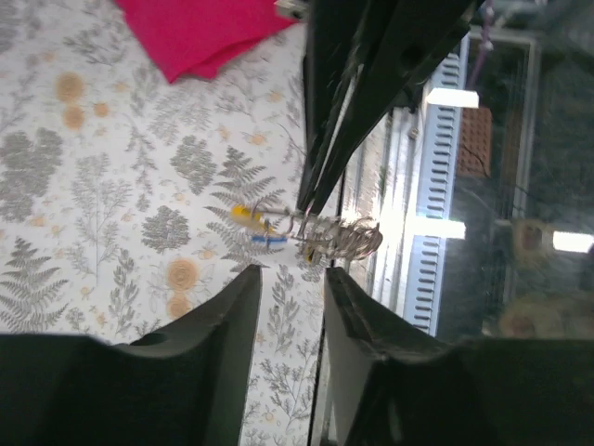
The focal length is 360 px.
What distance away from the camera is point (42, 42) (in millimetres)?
472

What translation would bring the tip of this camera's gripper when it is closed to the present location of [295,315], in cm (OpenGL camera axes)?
(-0.1, -8.8, -28.9)

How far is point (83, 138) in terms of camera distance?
0.463 metres

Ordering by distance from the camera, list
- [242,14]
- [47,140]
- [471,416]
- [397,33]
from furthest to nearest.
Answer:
[47,140]
[242,14]
[397,33]
[471,416]

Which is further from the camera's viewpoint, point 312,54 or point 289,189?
point 289,189

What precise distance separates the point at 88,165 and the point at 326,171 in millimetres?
423

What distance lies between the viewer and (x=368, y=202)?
44.0 cm

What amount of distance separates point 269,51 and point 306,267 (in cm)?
27.5

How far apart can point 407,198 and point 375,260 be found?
85 mm

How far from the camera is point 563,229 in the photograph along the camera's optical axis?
42.6 centimetres

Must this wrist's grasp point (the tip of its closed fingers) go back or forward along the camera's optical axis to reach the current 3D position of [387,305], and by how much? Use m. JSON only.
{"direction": "forward", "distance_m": 0.282}

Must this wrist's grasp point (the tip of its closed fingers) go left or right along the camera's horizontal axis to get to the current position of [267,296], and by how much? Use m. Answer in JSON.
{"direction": "left", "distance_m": 0.035}

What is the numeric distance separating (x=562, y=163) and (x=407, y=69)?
0.421 meters

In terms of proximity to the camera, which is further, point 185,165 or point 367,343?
point 185,165

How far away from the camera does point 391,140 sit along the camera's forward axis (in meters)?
0.442

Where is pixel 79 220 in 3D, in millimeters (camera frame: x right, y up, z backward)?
(-282, 9, -458)

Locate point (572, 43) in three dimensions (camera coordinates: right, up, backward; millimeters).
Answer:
(335, 226, -438)

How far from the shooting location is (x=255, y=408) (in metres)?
0.434

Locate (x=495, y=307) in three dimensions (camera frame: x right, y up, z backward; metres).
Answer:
(0.233, -0.094, -0.425)

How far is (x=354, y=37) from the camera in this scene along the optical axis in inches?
4.57

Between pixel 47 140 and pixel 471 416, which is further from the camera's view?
pixel 47 140

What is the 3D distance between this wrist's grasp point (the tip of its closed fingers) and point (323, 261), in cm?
29.1

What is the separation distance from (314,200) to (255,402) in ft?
1.175

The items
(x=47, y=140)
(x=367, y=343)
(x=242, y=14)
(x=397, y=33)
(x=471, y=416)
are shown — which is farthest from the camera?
(x=47, y=140)

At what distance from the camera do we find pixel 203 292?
17.52 inches

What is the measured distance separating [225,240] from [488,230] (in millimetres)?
318

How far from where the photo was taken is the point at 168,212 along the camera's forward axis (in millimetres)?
452
